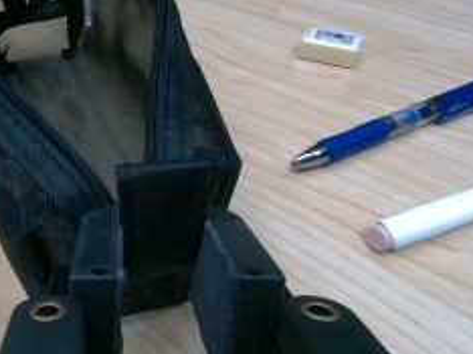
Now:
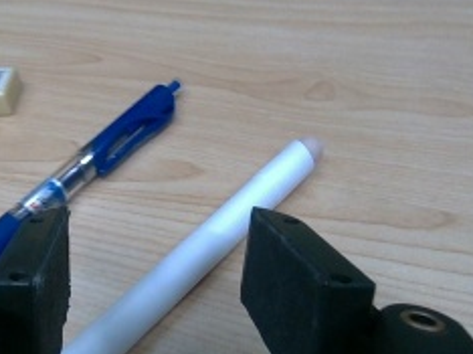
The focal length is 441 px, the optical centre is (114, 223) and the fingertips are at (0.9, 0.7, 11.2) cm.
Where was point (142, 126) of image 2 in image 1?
out of view
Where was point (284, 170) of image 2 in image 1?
out of view
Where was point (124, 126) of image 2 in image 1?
[463, 94]
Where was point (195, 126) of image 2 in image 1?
out of view
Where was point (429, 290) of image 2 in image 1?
out of view
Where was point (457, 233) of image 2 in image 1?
out of view
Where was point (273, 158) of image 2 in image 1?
out of view
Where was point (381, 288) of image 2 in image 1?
out of view
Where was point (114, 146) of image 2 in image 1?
[453, 105]
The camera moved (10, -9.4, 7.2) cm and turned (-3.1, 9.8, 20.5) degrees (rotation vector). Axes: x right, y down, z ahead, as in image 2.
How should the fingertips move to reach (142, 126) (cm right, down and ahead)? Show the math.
In image 1: out of view, so can't triangulate
Depth by eye ~ 17.9 cm
Right of the camera = (x - centre x) * depth / focal length = (142 - 114) * 17.9 / 441 = 1.1 cm
Down from the camera = (y - centre y) * depth / focal length = (126 - 223) * 17.9 / 441 = -3.9 cm
From the fingertips = (right, down, depth) - fingertips = (1.1, -3.9, 17.9) - (0.9, 0.7, 11.2) = (0.2, -4.6, 6.7) cm
If I closed now, would that point be between the fingertips? no
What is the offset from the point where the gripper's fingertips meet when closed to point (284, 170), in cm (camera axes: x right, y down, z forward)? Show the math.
In image 1: out of view, so can't triangulate
Depth by eye ~ 15.0 cm
Right of the camera = (x - centre x) * depth / focal length = (284 - 114) * 15.0 / 441 = 5.8 cm
Down from the camera = (y - centre y) * depth / focal length = (170 - 223) * 15.0 / 441 = -1.8 cm
From the fingertips = (right, down, depth) - fingertips = (5.8, -1.8, 15.0) - (0.9, 0.7, 11.2) = (4.9, -2.5, 3.8) cm
If I closed now, would that point be between the fingertips? no
